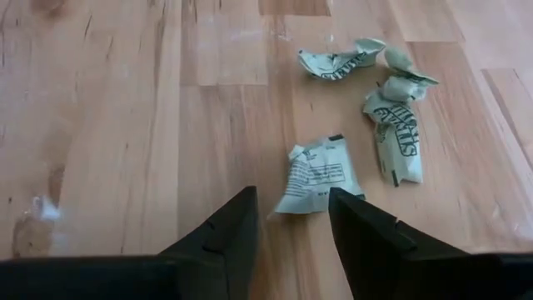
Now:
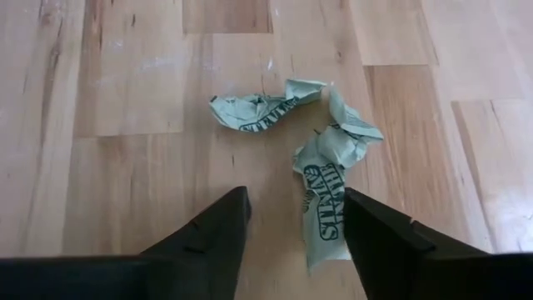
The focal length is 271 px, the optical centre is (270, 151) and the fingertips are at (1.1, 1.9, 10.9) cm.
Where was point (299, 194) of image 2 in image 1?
[370, 133]
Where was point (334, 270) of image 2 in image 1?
[407, 193]
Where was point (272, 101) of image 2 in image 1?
[345, 57]
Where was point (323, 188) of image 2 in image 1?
[396, 120]
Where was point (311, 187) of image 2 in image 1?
[384, 121]
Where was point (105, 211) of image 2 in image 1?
[211, 140]
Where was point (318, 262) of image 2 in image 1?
[402, 176]
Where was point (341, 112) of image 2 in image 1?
[403, 60]
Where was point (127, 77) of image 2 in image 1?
[219, 44]
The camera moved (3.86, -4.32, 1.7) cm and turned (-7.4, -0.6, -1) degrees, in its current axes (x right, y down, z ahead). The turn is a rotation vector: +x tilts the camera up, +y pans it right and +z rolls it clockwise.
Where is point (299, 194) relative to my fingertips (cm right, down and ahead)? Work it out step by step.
Match in image 1: (370, 133)
Lens distortion: small
Without the rotation = (370, 133) rotated by (7.4, 0.6, 1) degrees = (376, 99)
Disparity in y = 99 - 194 = -95 px
Pixels from centre = 99 - 151 = -52 px
Depth = (focal length × move down - pixels from centre × move ahead) / disparity = (271 × (-4.32) - (-52) × 1.7) / (-95) = (-1170.72 - (-88.4)) / (-95) = -1082.32 / (-95) = 11.4 cm
Right of the camera = (x - centre x) × depth / focal length = (299 - 270) × 11.4 / 271 = 1.2 cm
Down from the camera = (y - centre y) × depth / focal length = (194 - 151) × 11.4 / 271 = 1.8 cm
Offset = (right, down, depth) - fingertips = (1.2, 1.8, 11.4) - (1.1, 1.9, 10.9) = (0.1, -0.1, 0.5) cm
Between the fingers? yes
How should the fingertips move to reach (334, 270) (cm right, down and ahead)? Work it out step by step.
Match in image 1: (407, 193)
Lens distortion: small
Without the rotation = (407, 193) rotated by (7.4, 0.6, 1) degrees = (408, 160)
Disparity in y = 160 - 270 = -110 px
Pixels from centre = 160 - 151 = 9 px
Depth = (focal length × move down - pixels from centre × move ahead) / disparity = (271 × (-4.32) - 9 × 1.7) / (-110) = (-1170.72 - 15.3) / (-110) = -1186.02 / (-110) = 10.8 cm
Right of the camera = (x - centre x) × depth / focal length = (334 - 270) × 10.8 / 271 = 2.6 cm
Down from the camera = (y - centre y) × depth / focal length = (270 - 151) × 10.8 / 271 = 4.7 cm
Offset = (right, down, depth) - fingertips = (2.6, 4.7, 10.8) - (1.1, 1.9, 10.9) = (1.5, 2.8, -0.1) cm
Between the fingers? no
